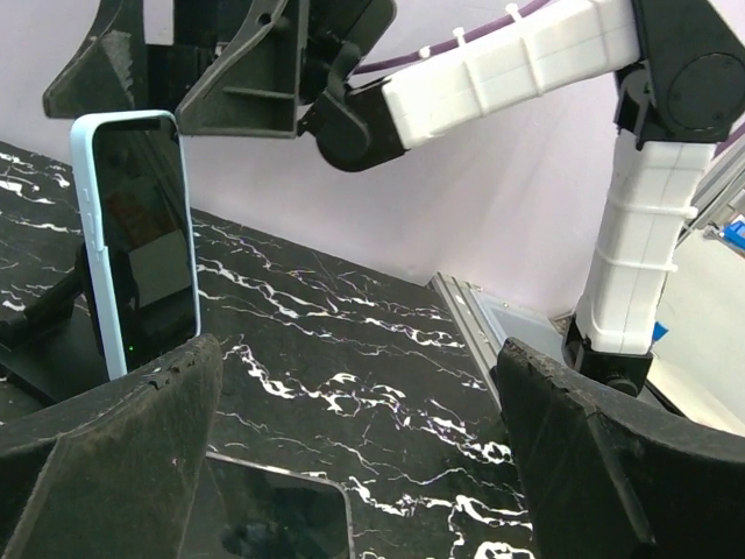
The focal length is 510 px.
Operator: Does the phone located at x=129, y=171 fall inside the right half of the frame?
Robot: No.
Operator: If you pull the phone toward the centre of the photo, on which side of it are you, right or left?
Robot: Right.
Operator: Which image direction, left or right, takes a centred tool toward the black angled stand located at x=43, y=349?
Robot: Left.
